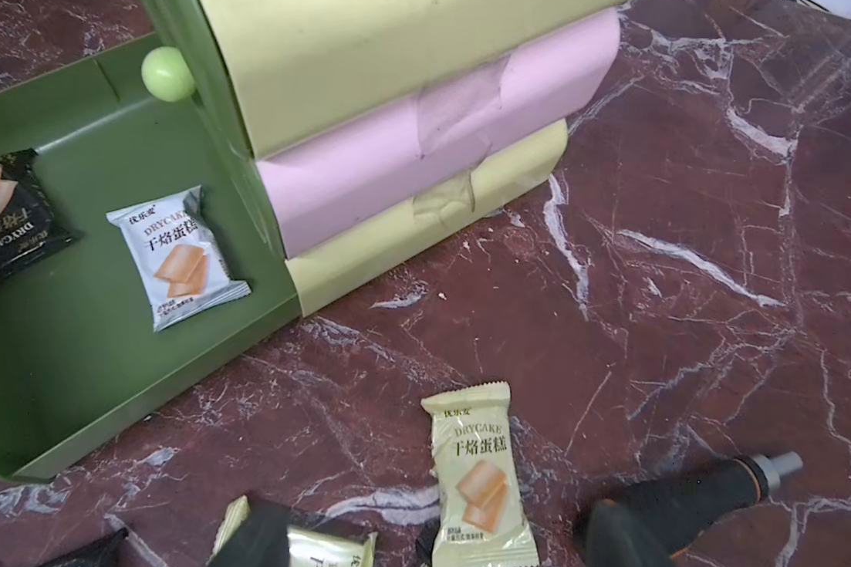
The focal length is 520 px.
Which side of the image centre has room free of the black packet @ (5, 227), right or left?
right
Placing cropped thumbnails of the white packet @ (180, 257) and the black packet @ (5, 227) side by side in their original left-to-right order, which would be at the left end, the white packet @ (180, 257) or the black packet @ (5, 227)?
the black packet
If this photo were mirrored left to right, would the white packet @ (180, 257) end up on the right half?
yes
